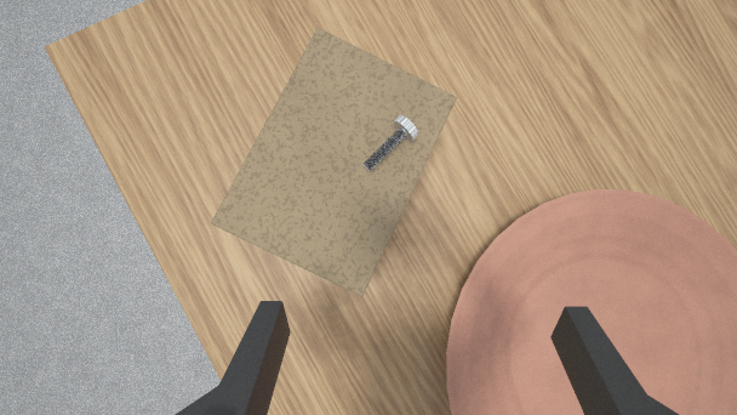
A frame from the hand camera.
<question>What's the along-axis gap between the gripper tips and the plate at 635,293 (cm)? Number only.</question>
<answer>11.9</answer>
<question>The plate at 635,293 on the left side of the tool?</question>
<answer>No</answer>
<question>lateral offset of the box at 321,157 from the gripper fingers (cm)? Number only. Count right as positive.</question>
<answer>-4.6</answer>
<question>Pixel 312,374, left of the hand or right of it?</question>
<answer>left</answer>
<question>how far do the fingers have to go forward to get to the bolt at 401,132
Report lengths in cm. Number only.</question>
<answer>9.6</answer>
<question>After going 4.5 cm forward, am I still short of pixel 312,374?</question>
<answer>Yes</answer>
